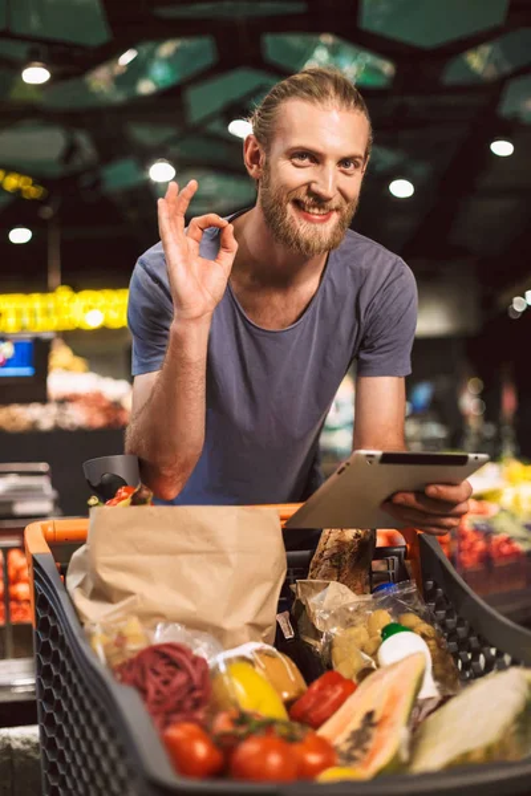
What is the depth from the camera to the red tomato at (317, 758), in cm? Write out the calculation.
Opposite edges: (298, 778), (335, 753)
Actual size parallel to the image plane: about 3.7 cm
Size in pixels = sqrt((335 - 298)^2 + (778 - 753)^2) = 45 px
Focal length: about 950 px
Distance from the camera = focal length * actual size / size in pixels = 950 * 3.7 / 45 = 78.1 cm
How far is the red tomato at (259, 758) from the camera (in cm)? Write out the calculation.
Opposite edges: (229, 764), (297, 764)
Actual size parallel to the image plane: about 5.2 cm
Size in pixels = 297 - 229 = 68 px
Distance from the camera = focal length * actual size / size in pixels = 950 * 5.2 / 68 = 72.6 cm
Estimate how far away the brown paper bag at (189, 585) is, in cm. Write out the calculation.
Opposite edges: (66, 575), (285, 578)
Actual size parallel to the image plane: about 23.8 cm
Size in pixels = sqrt((285 - 66)^2 + (578 - 575)^2) = 219 px
Distance from the camera = focal length * actual size / size in pixels = 950 * 23.8 / 219 = 103.2 cm
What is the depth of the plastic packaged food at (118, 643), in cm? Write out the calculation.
Opposite edges: (94, 652), (140, 622)
Actual size parallel to the image plane: about 5.6 cm
Size in pixels = sqrt((140 - 94)^2 + (652 - 622)^2) = 55 px
Distance from the camera = focal length * actual size / size in pixels = 950 * 5.6 / 55 = 96.7 cm
